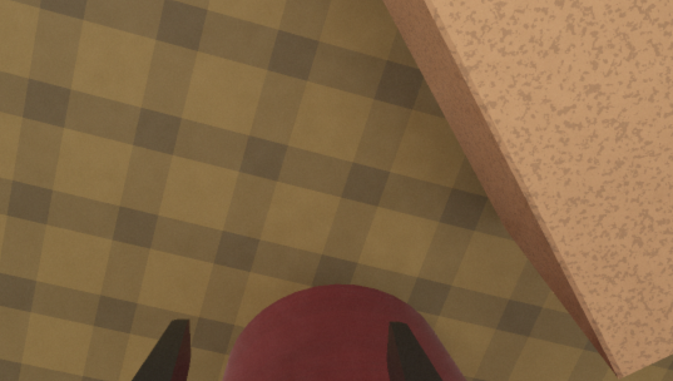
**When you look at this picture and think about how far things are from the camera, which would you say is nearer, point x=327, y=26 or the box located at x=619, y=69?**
The box located at x=619, y=69

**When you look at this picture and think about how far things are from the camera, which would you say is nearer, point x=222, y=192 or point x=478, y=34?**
Point x=478, y=34

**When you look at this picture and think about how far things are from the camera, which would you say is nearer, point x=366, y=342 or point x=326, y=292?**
Point x=366, y=342

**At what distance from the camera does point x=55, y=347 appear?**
178 millimeters

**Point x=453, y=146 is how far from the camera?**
167 millimeters

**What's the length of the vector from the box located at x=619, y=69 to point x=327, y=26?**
71 millimeters

